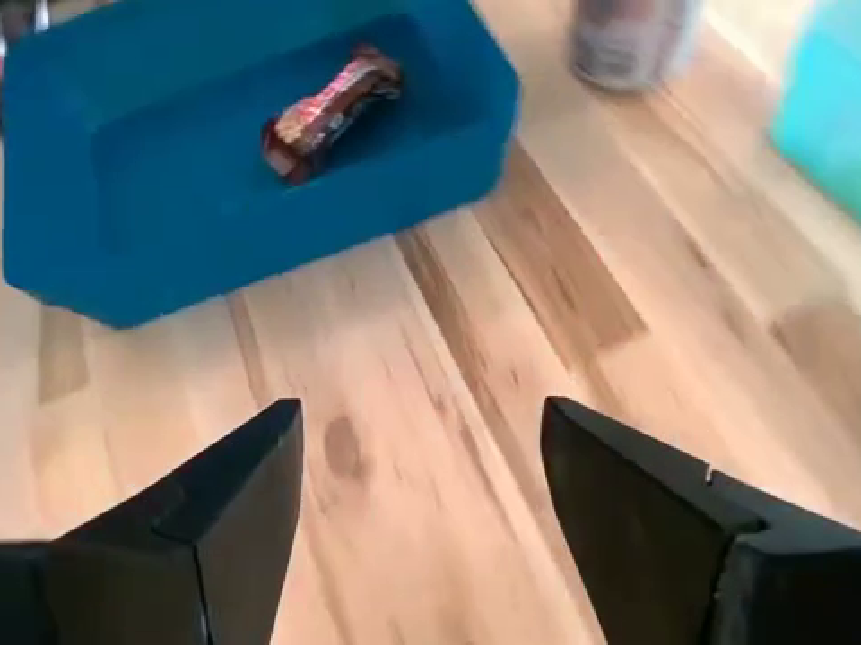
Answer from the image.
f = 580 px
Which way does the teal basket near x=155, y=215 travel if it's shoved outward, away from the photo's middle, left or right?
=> Left
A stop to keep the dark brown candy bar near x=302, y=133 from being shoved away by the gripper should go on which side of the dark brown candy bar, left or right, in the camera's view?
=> Left
